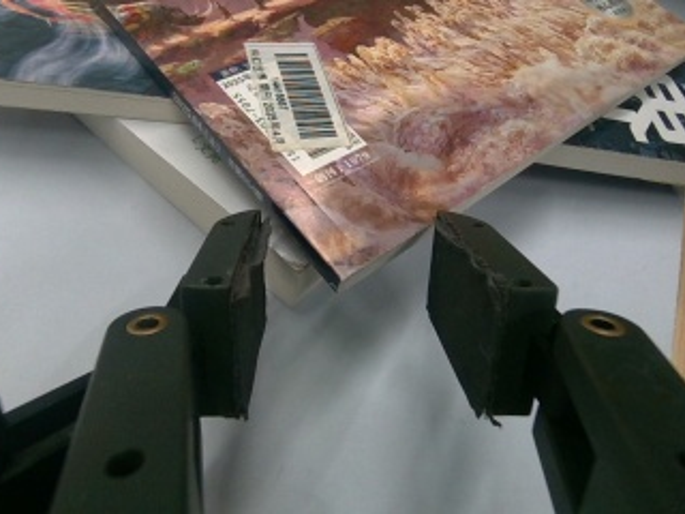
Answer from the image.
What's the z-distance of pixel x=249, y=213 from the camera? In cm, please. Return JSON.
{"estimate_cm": 9.6}
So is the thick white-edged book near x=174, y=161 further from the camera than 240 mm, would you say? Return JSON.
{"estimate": false}
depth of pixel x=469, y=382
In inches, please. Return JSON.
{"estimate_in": 3.3}
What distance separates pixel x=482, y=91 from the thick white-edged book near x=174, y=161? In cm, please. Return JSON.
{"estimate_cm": 8.8}
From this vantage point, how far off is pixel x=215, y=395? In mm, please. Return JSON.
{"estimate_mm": 74}
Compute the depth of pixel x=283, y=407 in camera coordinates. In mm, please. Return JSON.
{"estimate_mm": 104}
